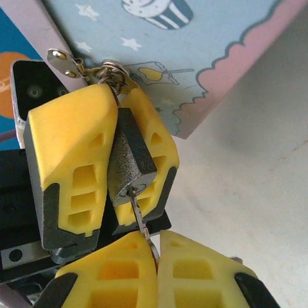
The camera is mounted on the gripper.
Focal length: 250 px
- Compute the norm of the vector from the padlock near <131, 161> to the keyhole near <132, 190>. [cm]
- approx. 1.1 centimetres
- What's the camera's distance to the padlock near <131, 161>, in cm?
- approx. 8.4 centimetres
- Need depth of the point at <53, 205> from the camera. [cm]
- approx. 9.3 centimetres
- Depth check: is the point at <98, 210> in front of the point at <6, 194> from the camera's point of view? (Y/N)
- Y
